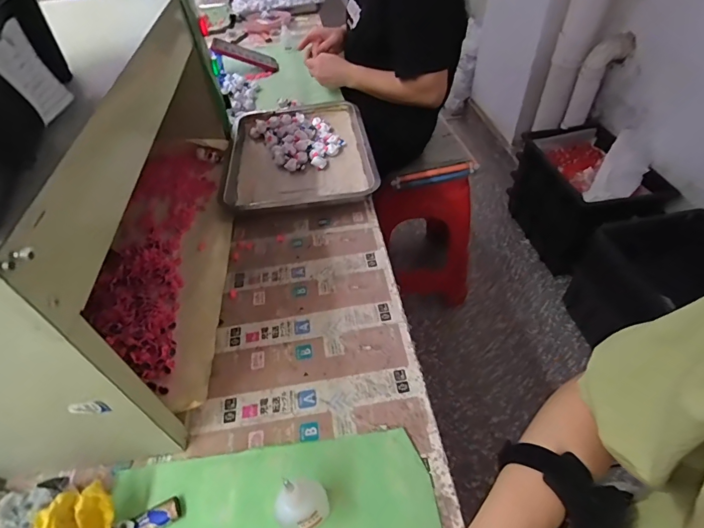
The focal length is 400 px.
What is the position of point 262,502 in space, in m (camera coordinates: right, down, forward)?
(-0.084, 0.222, 0.371)

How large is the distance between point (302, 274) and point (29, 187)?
1.163ft

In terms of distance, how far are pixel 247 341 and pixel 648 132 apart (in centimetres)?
159.2

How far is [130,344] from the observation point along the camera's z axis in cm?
46.7

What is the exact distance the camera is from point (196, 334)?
0.497m

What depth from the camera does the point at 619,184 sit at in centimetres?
134.2

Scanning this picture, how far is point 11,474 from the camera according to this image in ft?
1.326

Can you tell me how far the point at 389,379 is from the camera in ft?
1.471

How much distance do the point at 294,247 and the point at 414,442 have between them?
0.329 m

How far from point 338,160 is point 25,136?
559 millimetres

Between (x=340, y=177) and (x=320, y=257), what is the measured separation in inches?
7.71

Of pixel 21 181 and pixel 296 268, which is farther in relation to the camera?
pixel 296 268

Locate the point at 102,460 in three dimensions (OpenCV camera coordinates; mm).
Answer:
(-258, 202, 412)

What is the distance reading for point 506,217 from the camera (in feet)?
5.911

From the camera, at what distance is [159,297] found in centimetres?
53.1

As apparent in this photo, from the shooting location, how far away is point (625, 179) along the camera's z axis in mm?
1349

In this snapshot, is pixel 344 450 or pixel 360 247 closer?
pixel 344 450

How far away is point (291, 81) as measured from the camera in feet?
3.494

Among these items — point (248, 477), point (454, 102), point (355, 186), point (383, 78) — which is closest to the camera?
point (248, 477)

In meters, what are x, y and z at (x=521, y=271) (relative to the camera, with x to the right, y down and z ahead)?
(0.678, 0.029, 1.594)

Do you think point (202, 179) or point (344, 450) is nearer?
point (344, 450)

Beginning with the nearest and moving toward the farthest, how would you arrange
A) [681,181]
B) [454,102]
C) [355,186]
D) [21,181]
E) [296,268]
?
[21,181]
[296,268]
[355,186]
[681,181]
[454,102]

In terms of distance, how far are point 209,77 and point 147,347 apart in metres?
0.493
